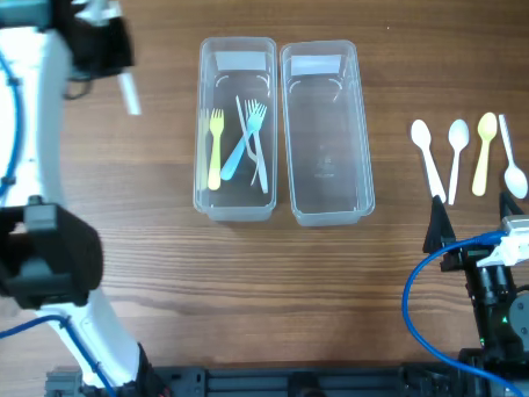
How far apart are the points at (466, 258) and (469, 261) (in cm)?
1.2
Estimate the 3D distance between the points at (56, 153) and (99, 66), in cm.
21.9
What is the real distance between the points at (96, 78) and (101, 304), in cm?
30.7
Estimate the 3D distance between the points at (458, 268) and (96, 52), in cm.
55.0
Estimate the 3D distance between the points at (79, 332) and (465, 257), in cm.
46.9
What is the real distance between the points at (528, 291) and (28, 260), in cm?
52.7
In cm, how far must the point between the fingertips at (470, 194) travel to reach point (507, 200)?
5.0
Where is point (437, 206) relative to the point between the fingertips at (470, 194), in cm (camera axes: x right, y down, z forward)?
-5.2, 1.6, -2.1
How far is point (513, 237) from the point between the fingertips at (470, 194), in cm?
8.2
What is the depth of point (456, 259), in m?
0.683
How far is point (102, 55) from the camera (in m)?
0.671
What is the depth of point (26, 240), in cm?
50.4
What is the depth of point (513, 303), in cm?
59.4
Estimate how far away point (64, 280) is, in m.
0.496
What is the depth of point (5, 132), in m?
0.469
